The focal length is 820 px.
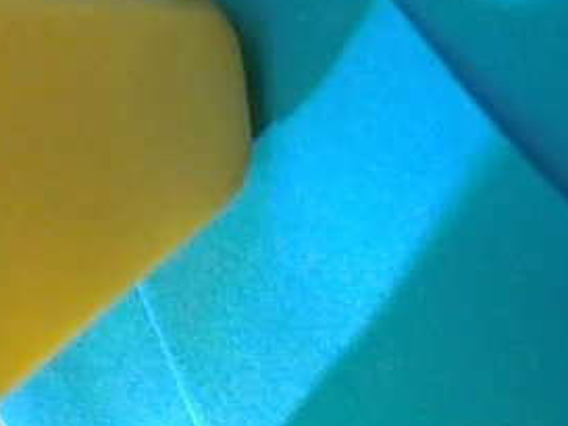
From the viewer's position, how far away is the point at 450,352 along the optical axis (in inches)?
2.47

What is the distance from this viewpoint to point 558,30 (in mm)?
51

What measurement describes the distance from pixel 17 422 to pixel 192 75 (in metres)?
0.080

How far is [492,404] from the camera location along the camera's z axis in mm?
61

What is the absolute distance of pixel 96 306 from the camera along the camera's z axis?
0.195 feet

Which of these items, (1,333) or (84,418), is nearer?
(1,333)

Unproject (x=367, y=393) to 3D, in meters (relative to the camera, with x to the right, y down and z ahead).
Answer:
(0.007, 0.015, 0.070)

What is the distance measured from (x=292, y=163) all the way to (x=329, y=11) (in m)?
0.013

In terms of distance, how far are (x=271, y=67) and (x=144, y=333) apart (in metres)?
0.037

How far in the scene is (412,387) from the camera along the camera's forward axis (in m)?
0.066

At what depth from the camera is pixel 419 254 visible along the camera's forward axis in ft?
0.205

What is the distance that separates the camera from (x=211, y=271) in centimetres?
7.9

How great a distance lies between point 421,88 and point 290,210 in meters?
0.017

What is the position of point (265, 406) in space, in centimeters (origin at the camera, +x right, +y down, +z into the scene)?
(-0.2, 1.9, 8.0)

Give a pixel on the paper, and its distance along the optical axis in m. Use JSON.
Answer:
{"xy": [440, 312], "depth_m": 0.063}

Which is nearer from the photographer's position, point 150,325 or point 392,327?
point 392,327

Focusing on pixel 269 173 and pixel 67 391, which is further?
pixel 67 391

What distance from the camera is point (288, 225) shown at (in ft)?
0.233
